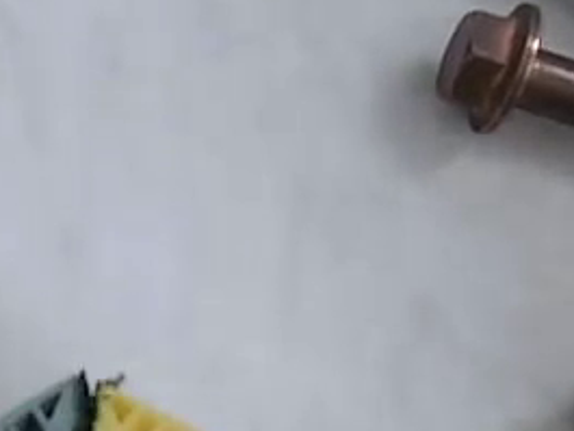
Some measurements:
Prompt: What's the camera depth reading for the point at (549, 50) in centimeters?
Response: 17.2 cm

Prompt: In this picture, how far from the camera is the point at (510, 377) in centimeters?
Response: 15.8 cm

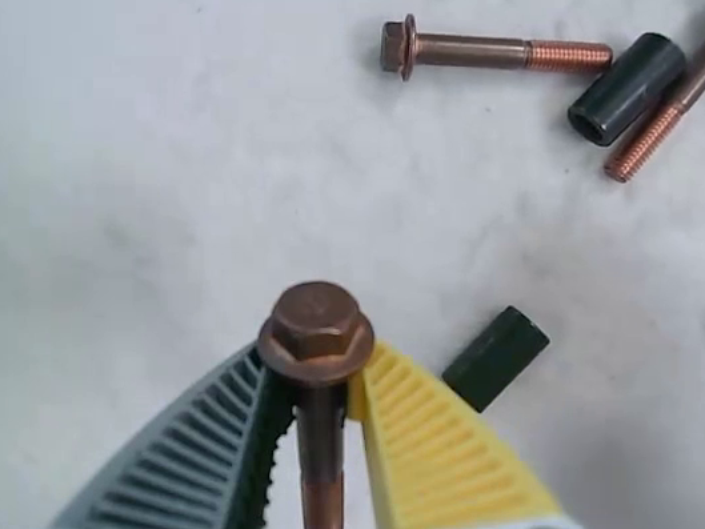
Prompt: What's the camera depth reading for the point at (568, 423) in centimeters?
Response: 20.0 cm

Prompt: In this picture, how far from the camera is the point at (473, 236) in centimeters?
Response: 19.9 cm

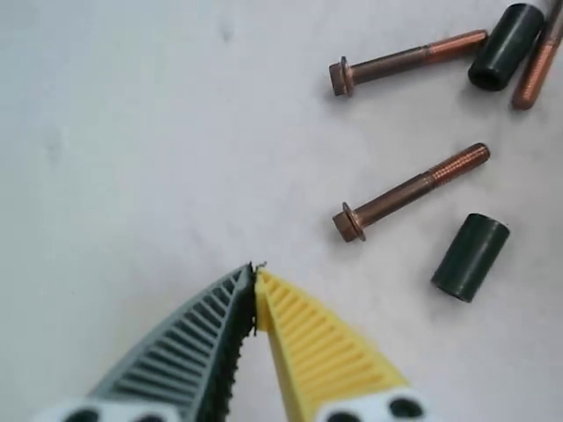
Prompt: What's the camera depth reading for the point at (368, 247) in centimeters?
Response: 17.9 cm

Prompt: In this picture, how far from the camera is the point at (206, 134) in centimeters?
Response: 22.7 cm

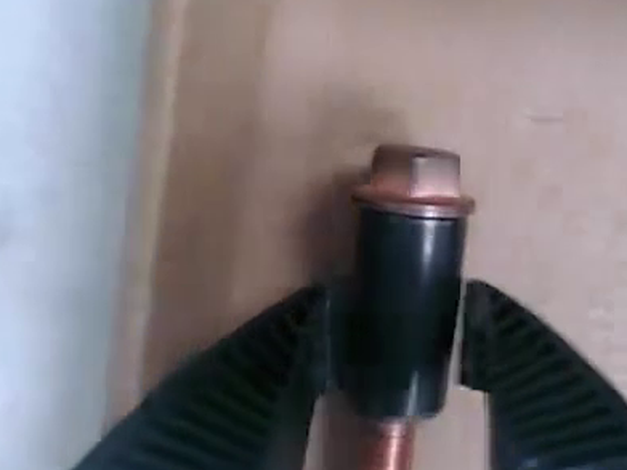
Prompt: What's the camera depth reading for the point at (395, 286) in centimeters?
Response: 11.5 cm

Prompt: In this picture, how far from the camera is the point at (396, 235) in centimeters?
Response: 11.3 cm

